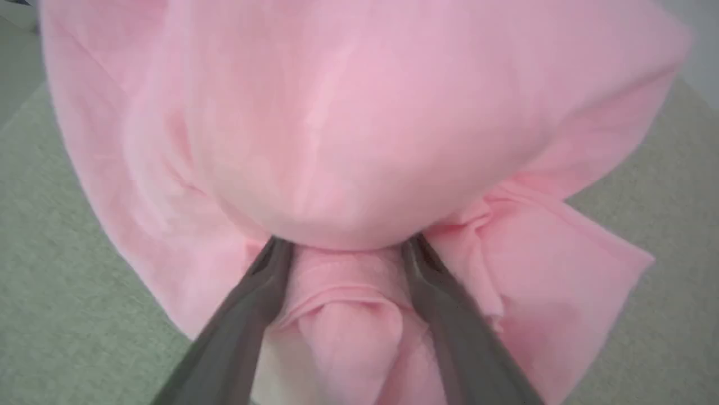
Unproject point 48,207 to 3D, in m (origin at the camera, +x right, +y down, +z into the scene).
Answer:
(-0.138, 0.005, 0.119)

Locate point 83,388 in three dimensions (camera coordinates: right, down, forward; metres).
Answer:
(-0.108, 0.076, 0.103)

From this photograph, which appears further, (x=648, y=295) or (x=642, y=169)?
(x=642, y=169)

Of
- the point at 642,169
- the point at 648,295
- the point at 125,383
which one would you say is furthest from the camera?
the point at 642,169

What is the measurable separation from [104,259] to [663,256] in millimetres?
277

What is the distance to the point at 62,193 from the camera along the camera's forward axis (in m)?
0.120

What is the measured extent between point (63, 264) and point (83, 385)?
0.162 feet

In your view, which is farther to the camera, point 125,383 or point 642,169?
point 642,169

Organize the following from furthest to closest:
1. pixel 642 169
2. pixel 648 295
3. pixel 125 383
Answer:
pixel 642 169 → pixel 648 295 → pixel 125 383

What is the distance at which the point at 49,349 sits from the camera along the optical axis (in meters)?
0.106

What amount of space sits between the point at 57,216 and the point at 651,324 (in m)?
0.288

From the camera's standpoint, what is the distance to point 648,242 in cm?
14.4

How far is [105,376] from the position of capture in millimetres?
104

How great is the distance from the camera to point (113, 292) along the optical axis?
0.111 metres

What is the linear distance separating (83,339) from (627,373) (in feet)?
0.793

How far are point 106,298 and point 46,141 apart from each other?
0.086 m

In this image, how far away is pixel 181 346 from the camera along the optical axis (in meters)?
0.107

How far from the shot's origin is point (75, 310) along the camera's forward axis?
109 millimetres

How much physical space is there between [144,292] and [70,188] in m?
0.061

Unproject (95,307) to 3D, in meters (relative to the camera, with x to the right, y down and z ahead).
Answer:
(-0.106, 0.045, 0.109)

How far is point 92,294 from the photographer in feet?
0.362

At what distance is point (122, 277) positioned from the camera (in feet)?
0.367
